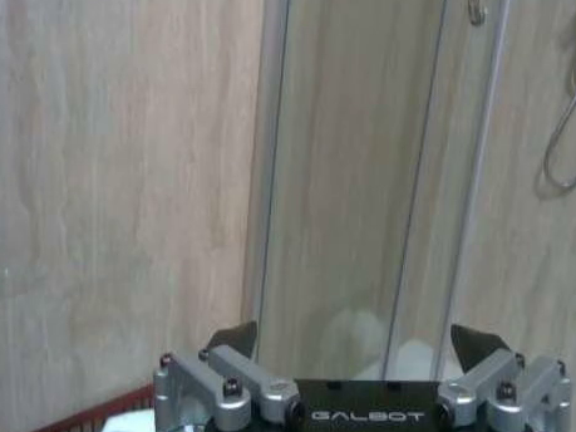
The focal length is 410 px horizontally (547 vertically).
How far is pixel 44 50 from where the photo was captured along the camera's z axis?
67.3 cm

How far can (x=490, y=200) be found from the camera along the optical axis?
4.402ft

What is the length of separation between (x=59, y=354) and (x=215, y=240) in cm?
32.0

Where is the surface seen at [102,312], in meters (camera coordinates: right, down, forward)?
(-0.348, 0.136, 0.827)

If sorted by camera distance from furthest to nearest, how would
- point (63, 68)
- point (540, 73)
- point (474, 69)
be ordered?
point (540, 73), point (63, 68), point (474, 69)

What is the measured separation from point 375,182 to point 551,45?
0.875 meters

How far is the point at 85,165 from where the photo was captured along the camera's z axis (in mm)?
746

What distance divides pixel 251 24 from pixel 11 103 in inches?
16.61

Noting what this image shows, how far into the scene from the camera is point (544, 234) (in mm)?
1225

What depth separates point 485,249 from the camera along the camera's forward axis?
1.372 meters

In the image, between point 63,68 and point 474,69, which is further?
point 63,68

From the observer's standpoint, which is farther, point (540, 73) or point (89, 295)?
point (540, 73)

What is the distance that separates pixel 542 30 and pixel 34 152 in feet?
4.408

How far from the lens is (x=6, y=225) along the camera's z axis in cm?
70.6

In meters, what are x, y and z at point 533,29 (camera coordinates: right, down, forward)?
(0.781, -0.444, 1.207)

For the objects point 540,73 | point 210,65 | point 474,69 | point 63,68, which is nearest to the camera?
point 474,69

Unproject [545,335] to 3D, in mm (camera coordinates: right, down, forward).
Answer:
(830, 291, 1244)

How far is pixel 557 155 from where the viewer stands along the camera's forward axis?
3.874 ft

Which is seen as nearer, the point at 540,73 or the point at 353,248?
the point at 353,248

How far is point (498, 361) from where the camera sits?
0.476ft

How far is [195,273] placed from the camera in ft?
3.010

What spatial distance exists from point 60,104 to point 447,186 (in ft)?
2.066

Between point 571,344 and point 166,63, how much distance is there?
1282 millimetres
